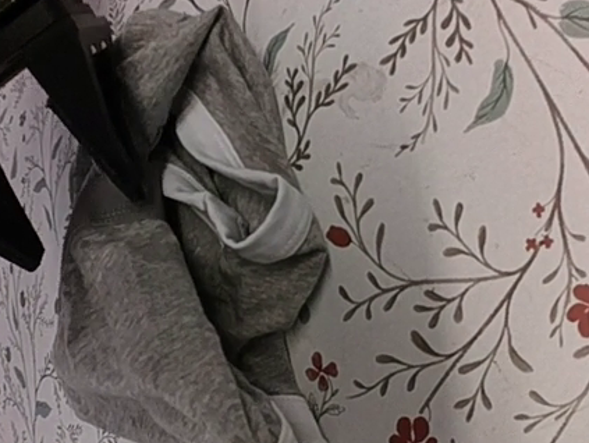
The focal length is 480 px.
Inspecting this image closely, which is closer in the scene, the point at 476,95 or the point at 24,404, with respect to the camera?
the point at 476,95

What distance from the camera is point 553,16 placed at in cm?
13.6

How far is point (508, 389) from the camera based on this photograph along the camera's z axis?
0.139m

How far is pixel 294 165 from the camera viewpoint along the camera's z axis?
199 millimetres

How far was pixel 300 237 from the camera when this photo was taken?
16.4cm

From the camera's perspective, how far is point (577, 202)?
0.131 meters

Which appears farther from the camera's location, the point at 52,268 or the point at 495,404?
the point at 52,268

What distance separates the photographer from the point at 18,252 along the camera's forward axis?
0.175 metres

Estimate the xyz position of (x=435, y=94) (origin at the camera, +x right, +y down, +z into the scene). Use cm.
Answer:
(5.1, -4.6, 16.3)

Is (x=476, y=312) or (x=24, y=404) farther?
(x=24, y=404)

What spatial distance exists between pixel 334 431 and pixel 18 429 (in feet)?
1.195

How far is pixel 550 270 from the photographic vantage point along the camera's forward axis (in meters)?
0.135

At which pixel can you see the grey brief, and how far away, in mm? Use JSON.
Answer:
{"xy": [171, 311], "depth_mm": 139}

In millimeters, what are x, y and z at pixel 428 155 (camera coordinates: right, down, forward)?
(48, -24, 163)

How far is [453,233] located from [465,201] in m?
0.012

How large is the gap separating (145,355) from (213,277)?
0.050m

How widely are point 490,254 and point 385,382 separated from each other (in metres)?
0.060

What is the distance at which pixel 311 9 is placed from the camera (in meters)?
0.199
